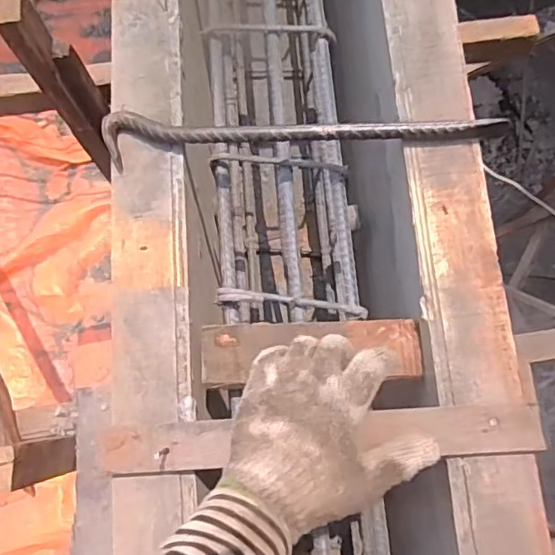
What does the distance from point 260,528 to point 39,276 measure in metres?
1.85

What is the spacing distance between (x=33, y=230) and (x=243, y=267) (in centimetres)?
153.6

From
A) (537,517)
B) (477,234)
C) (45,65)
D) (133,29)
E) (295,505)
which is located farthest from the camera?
(45,65)

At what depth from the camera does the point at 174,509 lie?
47.4 cm

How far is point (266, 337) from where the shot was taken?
0.52m

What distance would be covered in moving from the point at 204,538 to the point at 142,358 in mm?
189

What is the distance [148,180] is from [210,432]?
24.3 centimetres

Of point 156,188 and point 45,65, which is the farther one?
point 45,65

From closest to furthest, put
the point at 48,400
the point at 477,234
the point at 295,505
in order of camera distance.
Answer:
the point at 295,505 → the point at 477,234 → the point at 48,400

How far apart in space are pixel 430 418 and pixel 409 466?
2.90 inches

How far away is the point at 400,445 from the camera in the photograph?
40.8 centimetres

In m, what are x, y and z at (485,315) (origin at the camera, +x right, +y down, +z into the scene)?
(0.182, 0.033, 0.497)

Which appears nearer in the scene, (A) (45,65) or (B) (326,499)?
(B) (326,499)

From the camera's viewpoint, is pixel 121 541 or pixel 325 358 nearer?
pixel 325 358

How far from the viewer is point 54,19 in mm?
2105

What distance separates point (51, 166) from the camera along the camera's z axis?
215.5 centimetres

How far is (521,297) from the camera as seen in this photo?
101.51 inches

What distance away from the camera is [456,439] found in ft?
1.53

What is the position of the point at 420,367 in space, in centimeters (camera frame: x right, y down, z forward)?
(13.0, 8.2, 51.8)

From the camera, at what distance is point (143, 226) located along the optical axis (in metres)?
0.53

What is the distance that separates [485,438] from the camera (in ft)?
1.52

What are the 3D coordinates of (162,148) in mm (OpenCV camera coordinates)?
(-112, -125, 552)

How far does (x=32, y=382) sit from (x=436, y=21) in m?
1.82
